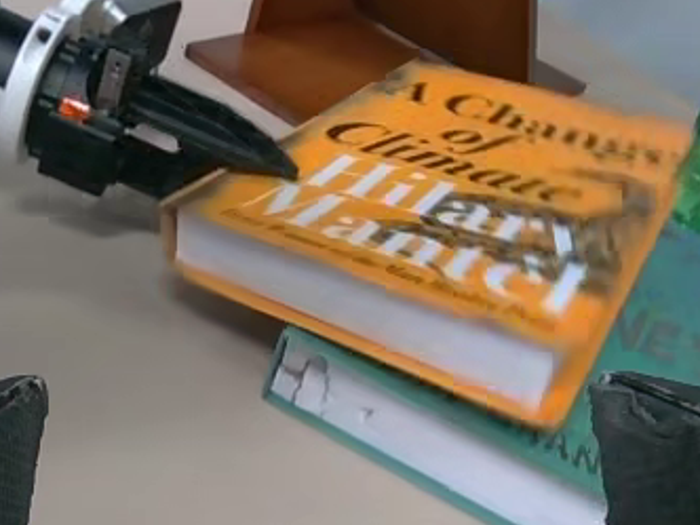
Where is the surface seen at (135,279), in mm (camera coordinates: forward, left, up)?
(355, 93, -7)

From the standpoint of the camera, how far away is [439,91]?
449mm

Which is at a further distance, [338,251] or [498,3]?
[498,3]

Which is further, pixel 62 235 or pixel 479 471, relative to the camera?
pixel 62 235

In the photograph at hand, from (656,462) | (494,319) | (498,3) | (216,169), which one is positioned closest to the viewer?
(656,462)

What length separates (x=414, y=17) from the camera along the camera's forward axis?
635 mm

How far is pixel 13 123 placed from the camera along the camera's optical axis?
31.7 centimetres

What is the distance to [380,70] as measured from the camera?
2.004ft

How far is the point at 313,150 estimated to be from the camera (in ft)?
1.232

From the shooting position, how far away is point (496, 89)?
17.96 inches

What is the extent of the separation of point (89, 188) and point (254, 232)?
0.083 meters

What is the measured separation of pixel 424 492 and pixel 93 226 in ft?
0.621

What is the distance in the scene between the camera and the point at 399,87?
1.470 feet

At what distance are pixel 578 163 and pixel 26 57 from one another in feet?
0.790

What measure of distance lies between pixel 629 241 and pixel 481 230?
57mm

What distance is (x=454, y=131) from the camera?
406 millimetres

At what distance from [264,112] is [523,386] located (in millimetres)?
301

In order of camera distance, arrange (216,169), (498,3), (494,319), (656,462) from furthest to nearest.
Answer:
(498,3) → (216,169) → (494,319) → (656,462)

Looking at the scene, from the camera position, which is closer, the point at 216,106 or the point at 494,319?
the point at 494,319

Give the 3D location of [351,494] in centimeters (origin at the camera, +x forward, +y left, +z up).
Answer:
(29.5, 0.0, -8.3)

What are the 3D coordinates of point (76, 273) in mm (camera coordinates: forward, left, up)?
(345, 116, -4)

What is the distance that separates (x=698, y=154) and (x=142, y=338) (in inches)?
14.81

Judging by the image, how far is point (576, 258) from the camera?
31.7 centimetres
